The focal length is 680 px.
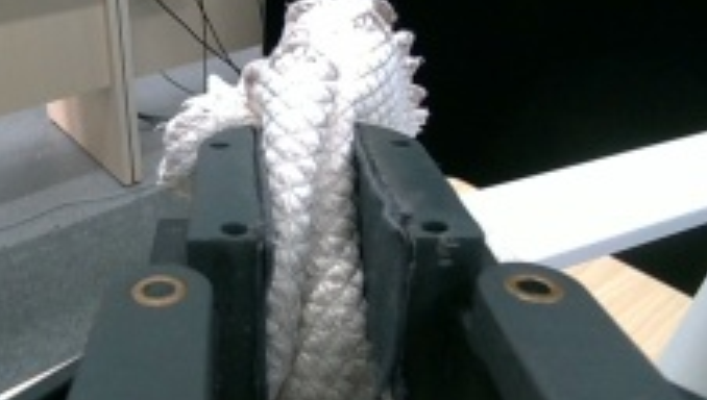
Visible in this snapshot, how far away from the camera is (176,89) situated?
243.4cm

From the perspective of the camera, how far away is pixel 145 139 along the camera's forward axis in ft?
7.032

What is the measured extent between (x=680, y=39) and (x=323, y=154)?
4.295 feet

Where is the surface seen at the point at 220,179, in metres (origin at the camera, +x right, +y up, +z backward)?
(-0.017, 0.003, -0.085)

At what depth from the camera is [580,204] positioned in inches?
9.28

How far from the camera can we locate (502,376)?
0.216 ft

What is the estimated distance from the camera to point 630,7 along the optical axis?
4.182 ft

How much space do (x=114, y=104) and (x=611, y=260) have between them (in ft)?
4.722

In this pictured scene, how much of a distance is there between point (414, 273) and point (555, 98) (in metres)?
1.458

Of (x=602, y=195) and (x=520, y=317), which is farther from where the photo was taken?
(x=602, y=195)

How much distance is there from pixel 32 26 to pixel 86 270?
603 millimetres

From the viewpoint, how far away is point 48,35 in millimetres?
1537

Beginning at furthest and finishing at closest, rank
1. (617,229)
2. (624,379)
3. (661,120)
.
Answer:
1. (661,120)
2. (617,229)
3. (624,379)

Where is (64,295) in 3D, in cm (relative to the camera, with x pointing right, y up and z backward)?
(-67.0, -22.3, -151.6)

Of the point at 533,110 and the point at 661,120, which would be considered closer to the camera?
the point at 661,120

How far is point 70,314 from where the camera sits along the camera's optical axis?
4.817 feet

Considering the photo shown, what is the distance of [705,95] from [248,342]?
4.446 ft

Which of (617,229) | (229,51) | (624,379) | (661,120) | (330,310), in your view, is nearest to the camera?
(624,379)

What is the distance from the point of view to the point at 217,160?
9.0cm

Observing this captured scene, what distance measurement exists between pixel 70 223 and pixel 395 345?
184.6 cm

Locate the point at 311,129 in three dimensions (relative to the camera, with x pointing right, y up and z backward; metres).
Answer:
(-0.006, 0.010, -0.098)

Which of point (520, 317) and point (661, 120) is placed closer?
point (520, 317)

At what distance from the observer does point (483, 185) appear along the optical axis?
168.6 centimetres
